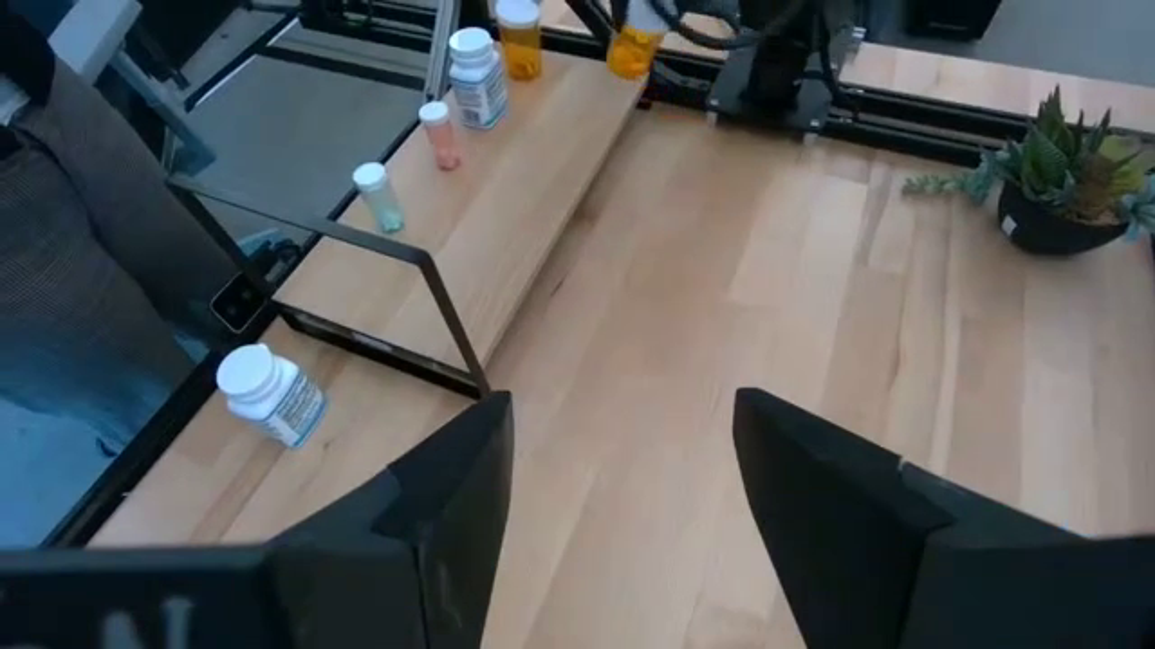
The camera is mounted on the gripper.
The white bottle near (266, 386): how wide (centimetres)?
4.9 cm.
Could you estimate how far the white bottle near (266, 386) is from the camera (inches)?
16.0 in.
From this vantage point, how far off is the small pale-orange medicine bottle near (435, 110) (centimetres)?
52.4 cm.
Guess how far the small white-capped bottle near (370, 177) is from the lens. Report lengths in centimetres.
47.5 cm.
